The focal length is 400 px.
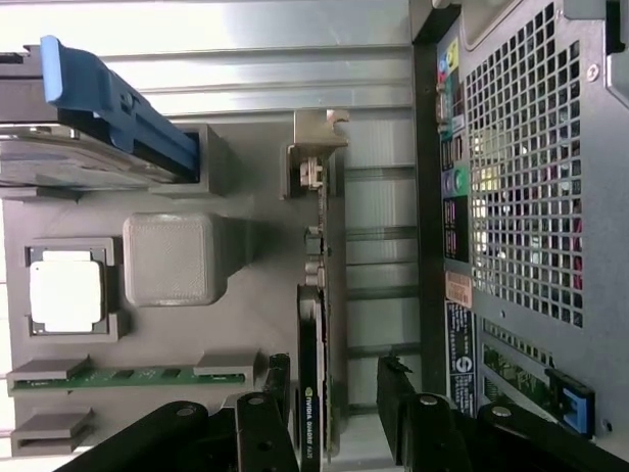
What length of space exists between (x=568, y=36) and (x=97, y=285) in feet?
0.852

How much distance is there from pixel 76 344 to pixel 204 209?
12.0cm

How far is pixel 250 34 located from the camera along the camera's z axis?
10.37 inches

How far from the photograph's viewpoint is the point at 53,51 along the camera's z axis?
3.88 inches

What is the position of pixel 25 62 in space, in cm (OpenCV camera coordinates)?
(-7.8, -4.7, 10.9)

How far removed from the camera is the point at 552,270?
0.143 metres

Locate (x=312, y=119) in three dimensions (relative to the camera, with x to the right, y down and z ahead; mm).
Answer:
(-1, -40, 140)

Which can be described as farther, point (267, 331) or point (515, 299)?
point (267, 331)

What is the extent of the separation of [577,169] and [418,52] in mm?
151

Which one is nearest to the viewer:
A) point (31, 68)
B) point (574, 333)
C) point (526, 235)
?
point (31, 68)

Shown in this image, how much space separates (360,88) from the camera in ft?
0.873

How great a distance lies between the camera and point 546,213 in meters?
0.148

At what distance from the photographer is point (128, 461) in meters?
0.076

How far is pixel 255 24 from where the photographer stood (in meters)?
0.263

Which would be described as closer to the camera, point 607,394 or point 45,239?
point 607,394

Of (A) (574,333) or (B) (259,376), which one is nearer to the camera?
(A) (574,333)

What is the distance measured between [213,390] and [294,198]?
0.134 metres

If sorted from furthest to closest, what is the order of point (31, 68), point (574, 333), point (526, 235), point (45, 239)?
point (45, 239), point (526, 235), point (574, 333), point (31, 68)

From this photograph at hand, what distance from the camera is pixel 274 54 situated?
0.264 m

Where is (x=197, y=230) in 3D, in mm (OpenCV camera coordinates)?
(-35, -2, 120)

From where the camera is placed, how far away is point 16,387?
0.233m

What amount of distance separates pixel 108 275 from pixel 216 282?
0.524 feet

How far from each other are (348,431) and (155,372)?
13.4 cm
